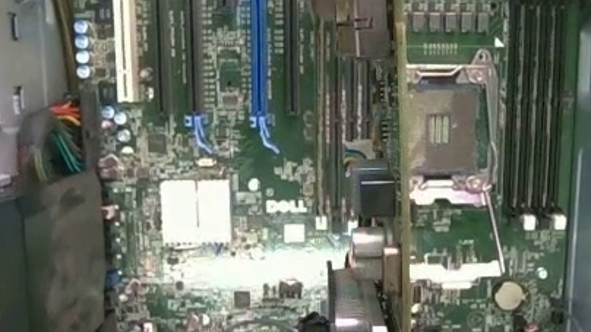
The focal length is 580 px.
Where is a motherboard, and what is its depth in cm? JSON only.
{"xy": [237, 120], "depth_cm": 36.9}
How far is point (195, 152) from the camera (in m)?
0.370
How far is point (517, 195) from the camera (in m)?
0.382
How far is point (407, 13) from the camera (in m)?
0.364
